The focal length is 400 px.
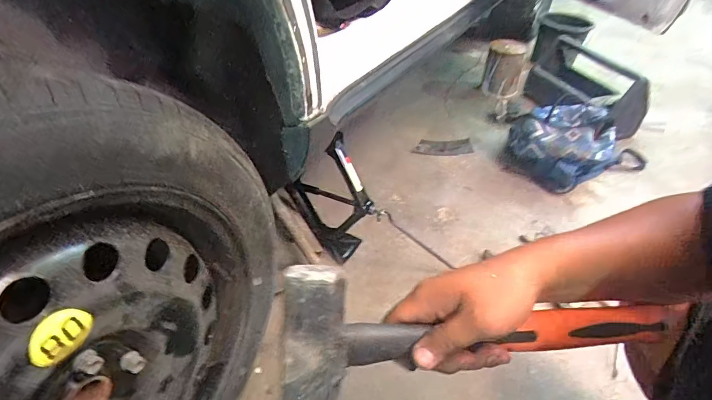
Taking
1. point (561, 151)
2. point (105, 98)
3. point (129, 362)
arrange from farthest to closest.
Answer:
point (561, 151)
point (129, 362)
point (105, 98)

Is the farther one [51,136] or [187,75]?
[187,75]

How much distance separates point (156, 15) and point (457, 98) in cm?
140.8

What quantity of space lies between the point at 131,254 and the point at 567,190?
131.5 cm

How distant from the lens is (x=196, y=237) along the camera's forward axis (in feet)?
1.80

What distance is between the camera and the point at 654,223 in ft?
1.32

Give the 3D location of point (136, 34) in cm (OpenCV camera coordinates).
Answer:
(-28.6, -21.6, 52.6)

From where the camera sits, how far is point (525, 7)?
2278 millimetres

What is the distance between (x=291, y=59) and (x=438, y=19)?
1776 mm

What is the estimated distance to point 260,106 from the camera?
0.58 meters

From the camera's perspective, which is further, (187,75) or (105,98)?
(187,75)

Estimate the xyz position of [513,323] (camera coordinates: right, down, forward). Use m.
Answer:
(0.127, 0.100, 0.326)

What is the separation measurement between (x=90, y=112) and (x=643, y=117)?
1.81 meters

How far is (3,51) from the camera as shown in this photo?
1.491 ft

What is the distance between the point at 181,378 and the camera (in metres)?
0.54

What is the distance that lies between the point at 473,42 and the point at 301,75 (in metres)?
1.93

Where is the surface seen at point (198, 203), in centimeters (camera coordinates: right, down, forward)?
(-19.1, 0.4, 48.8)

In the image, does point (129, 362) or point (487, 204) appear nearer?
point (129, 362)

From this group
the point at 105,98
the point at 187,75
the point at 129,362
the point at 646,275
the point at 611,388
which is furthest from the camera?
the point at 611,388

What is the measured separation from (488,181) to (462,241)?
13.85 inches

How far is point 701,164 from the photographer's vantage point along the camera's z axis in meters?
1.53

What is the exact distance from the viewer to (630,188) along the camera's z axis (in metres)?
1.42

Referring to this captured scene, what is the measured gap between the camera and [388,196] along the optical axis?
1275mm
